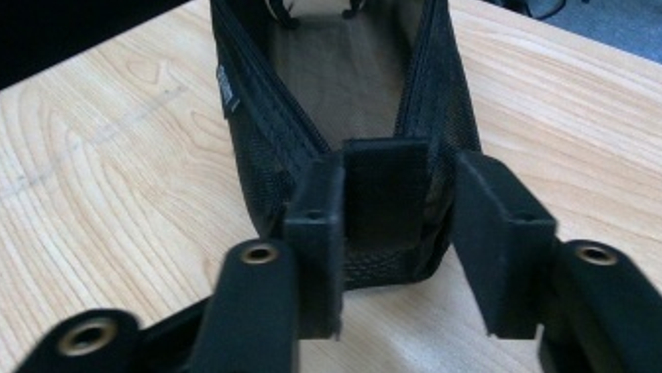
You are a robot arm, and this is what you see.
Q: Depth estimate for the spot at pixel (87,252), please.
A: around 18.1 cm
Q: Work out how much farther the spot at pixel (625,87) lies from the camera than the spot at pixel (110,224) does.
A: around 3.3 cm
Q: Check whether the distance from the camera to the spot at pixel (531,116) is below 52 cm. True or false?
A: true
